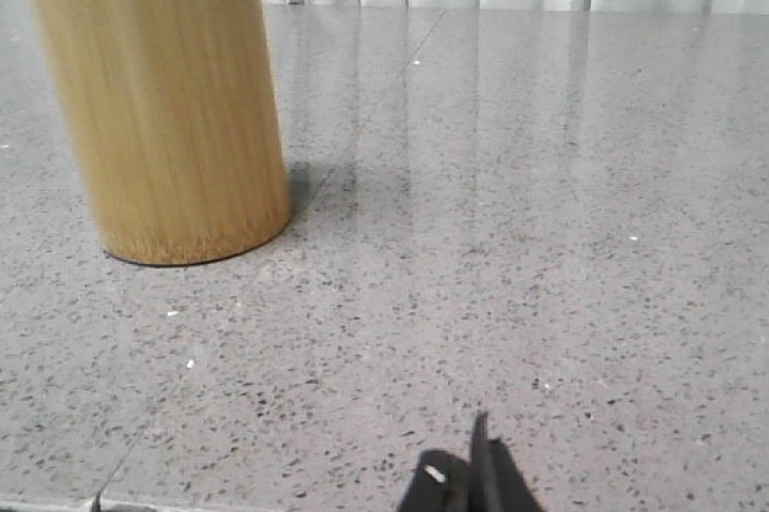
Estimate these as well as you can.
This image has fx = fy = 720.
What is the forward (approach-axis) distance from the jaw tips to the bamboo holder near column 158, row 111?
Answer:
approx. 16.5 cm
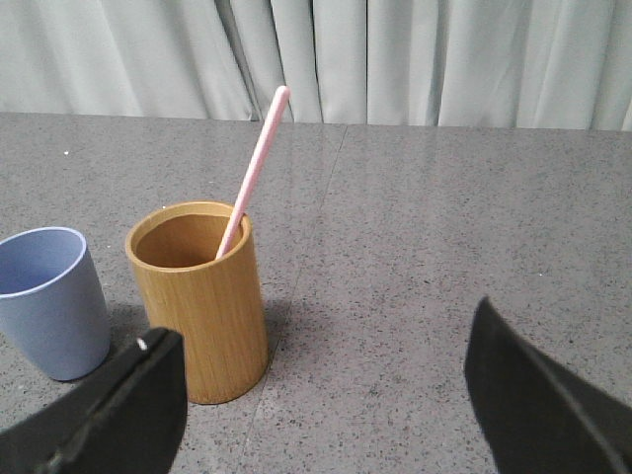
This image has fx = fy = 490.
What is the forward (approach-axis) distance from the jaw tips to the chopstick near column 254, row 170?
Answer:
approx. 21.5 cm
